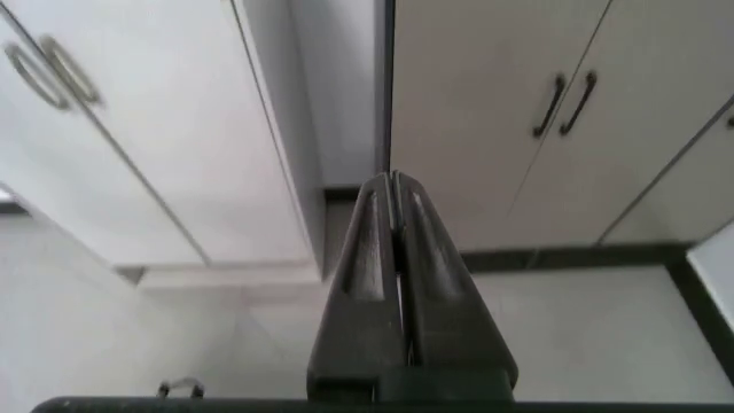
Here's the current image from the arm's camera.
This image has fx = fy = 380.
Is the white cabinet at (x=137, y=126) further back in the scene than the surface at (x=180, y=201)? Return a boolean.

False

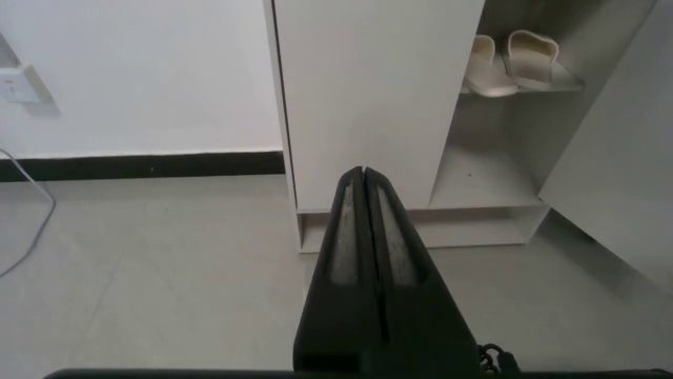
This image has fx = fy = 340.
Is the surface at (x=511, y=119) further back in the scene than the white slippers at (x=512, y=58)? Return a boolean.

True

